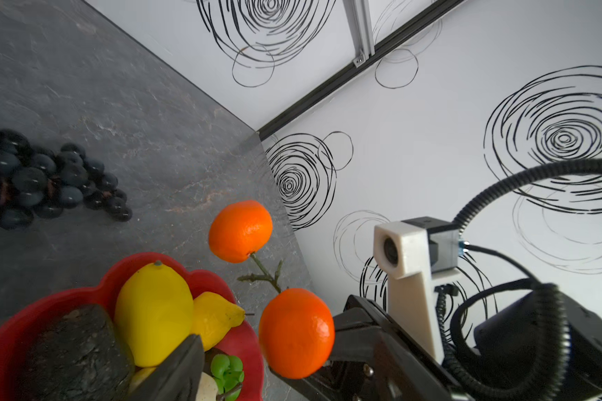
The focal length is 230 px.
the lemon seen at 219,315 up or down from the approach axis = Down.
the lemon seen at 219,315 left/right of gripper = Left.
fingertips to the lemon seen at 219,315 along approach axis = 4 in.
